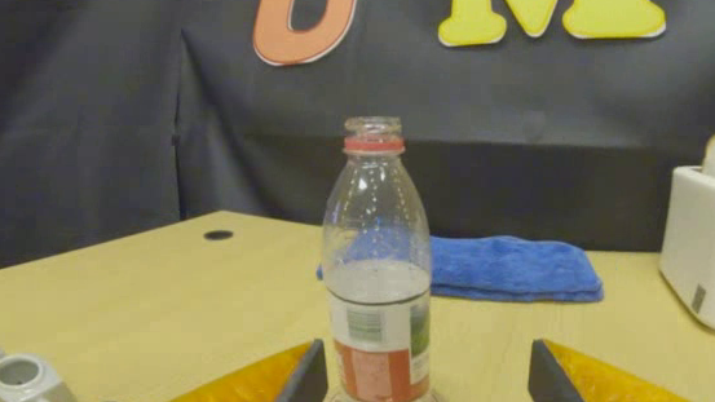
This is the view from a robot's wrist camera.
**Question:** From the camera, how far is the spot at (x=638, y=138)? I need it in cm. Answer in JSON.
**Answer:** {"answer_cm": 50.8}

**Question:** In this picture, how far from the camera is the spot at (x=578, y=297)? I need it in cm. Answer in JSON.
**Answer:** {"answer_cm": 40.2}

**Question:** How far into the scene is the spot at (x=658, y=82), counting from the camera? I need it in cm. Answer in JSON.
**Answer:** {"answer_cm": 47.3}

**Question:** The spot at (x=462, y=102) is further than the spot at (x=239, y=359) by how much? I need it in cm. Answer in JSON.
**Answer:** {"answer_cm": 32.1}

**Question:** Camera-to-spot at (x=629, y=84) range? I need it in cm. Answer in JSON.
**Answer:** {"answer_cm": 50.1}

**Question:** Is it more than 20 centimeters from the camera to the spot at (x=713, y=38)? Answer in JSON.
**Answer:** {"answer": true}

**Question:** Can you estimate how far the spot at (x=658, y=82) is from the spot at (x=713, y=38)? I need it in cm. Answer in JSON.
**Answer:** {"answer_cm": 12.2}

